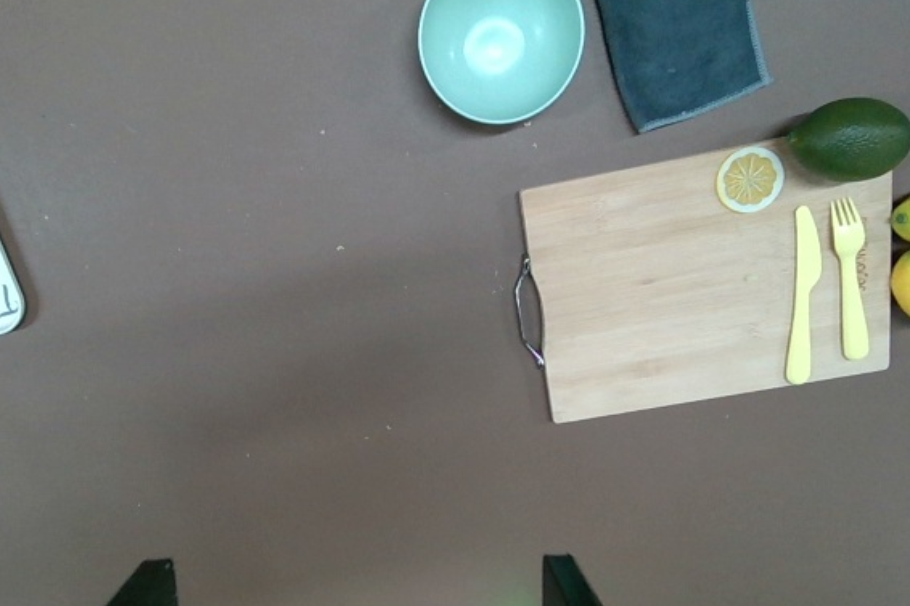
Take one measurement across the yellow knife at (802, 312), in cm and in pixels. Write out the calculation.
True size ≈ 16.5 cm
Endpoints: (798, 383), (810, 213)
Apparent size = √((810 - 798)² + (383 - 213)²) = 170 px
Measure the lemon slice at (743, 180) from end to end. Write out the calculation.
True size ≈ 6.0 cm
Endpoints: (716, 180), (783, 180)
Apparent size = 783 - 716 = 67 px
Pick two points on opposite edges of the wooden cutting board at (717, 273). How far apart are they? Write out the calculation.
True size ≈ 23.5 cm
Endpoints: (698, 155), (737, 392)
Apparent size = √((737 - 698)² + (392 - 155)²) = 240 px
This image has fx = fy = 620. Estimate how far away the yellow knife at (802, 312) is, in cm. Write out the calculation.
Depth = focal length × true size / apparent size = 620 × 16.5 / 170 = 60.2 cm
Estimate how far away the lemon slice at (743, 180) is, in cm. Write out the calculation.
Depth = focal length × true size / apparent size = 620 × 6.0 / 67 = 55.5 cm
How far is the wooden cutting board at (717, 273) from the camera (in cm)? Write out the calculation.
Depth = focal length × true size / apparent size = 620 × 23.5 / 240 = 60.7 cm
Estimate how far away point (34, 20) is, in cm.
56.2
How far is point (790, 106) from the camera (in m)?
0.552
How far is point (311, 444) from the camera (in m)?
0.664
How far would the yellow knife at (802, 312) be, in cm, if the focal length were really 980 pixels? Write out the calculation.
Depth = focal length × true size / apparent size = 980 × 16.5 / 170 = 95.1 cm
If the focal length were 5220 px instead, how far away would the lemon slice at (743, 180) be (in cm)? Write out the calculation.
Depth = focal length × true size / apparent size = 5220 × 6.0 / 67 = 467.5 cm
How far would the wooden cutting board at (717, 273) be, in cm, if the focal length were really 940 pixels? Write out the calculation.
Depth = focal length × true size / apparent size = 940 × 23.5 / 240 = 92.0 cm
